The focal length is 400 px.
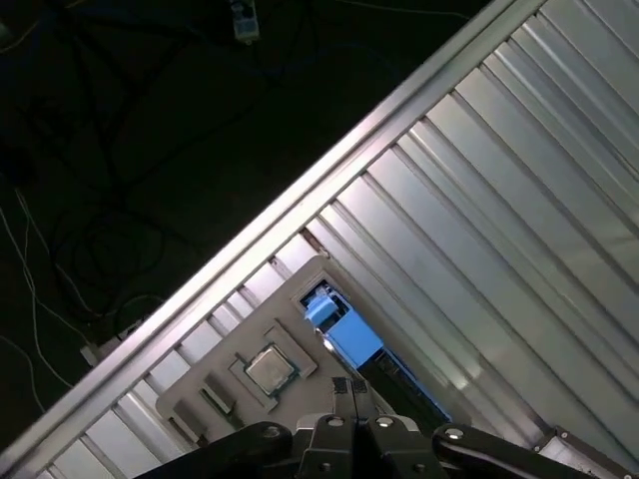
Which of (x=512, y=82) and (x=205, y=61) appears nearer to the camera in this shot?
(x=512, y=82)

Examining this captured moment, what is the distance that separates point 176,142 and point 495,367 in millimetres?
1120

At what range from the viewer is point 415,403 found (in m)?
0.22

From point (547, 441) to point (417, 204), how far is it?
0.26m

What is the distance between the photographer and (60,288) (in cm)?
119.0

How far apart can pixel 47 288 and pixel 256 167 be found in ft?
2.42

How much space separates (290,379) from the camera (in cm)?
35.3

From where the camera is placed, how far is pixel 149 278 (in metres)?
1.19

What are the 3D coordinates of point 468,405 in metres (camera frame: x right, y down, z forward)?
(0.143, 0.154, 0.374)

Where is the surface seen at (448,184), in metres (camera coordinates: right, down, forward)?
(0.126, -0.059, 0.383)

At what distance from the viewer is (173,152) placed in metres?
1.21

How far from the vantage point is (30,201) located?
1197 mm

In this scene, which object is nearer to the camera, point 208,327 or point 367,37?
point 208,327

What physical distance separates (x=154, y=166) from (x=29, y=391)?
77.7 centimetres

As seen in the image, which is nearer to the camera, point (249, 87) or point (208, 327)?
point (208, 327)

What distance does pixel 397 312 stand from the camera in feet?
1.24

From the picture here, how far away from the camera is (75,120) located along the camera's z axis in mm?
1202

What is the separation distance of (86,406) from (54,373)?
1.03m

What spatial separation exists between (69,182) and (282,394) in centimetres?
116.0

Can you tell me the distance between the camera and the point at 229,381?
1.172 ft

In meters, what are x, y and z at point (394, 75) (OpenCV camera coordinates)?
(0.240, -0.540, 1.252)
